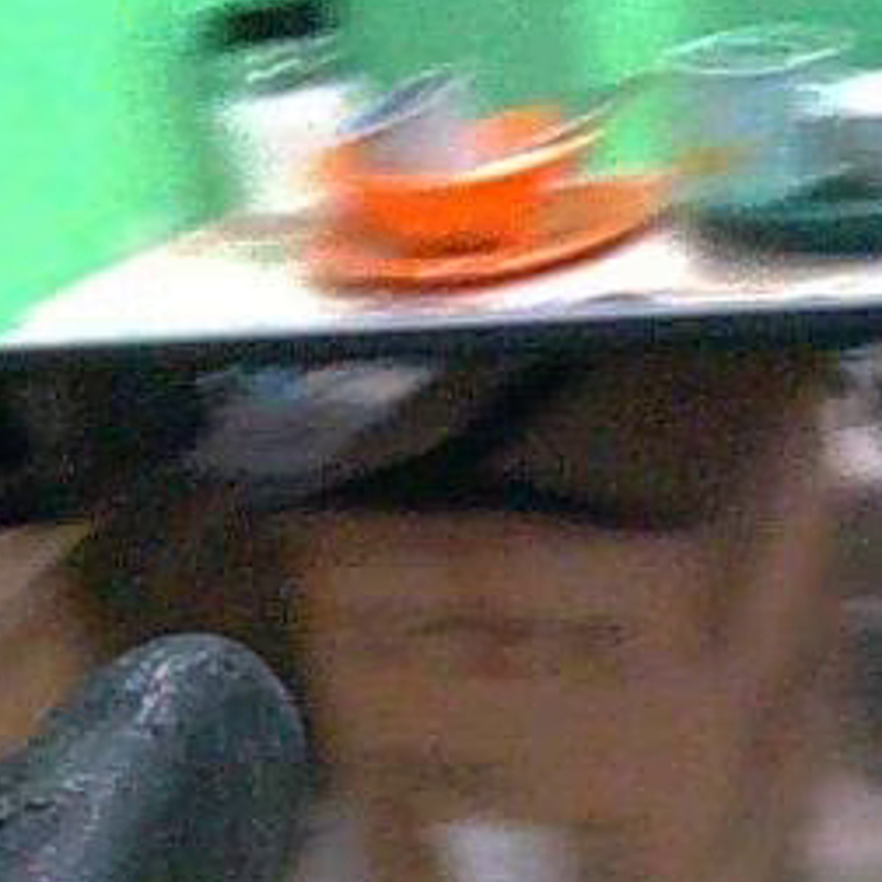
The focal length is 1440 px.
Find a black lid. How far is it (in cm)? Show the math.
Pixel: (299, 15)
Edges: (203, 30), (335, 12)
Apparent size = √((335 - 203)² + (30 - 12)²) = 133 px
Real size ≈ 9.0 cm
Depth = focal length × real size / apparent size = 1440 × 9.0 / 133 = 97.4 cm
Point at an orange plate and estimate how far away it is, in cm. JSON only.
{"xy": [593, 211], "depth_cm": 88.1}
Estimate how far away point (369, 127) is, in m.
0.840
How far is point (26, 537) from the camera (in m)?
0.993
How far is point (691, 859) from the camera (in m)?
1.004
